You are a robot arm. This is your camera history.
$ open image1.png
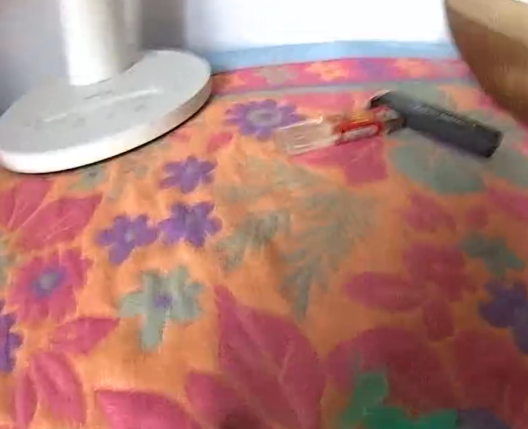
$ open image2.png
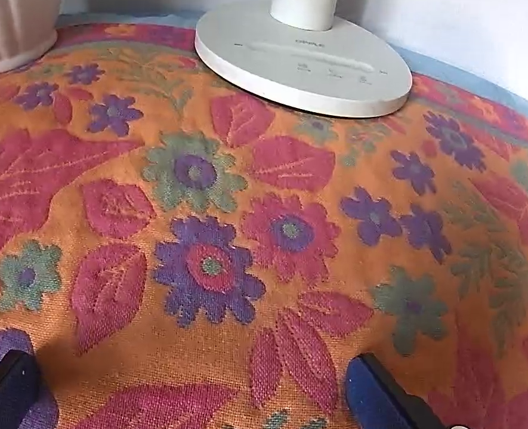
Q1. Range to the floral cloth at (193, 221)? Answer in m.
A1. 0.14

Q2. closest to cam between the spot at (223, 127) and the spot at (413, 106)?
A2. spot at (223, 127)

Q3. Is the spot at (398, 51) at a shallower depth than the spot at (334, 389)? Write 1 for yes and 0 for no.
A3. 0

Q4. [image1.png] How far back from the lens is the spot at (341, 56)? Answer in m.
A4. 0.34

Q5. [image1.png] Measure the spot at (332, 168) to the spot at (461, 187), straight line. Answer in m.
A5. 0.07

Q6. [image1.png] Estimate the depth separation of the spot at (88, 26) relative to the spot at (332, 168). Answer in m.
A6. 0.05

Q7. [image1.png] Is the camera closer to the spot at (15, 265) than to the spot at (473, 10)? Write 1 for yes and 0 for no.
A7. 1

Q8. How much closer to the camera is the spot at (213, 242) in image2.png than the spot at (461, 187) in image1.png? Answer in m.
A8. 0.07

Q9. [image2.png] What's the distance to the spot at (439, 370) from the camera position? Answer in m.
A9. 0.12

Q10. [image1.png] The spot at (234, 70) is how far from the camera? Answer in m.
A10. 0.32

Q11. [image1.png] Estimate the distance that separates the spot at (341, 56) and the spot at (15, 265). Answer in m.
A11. 0.28

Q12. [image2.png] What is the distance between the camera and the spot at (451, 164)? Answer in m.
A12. 0.20

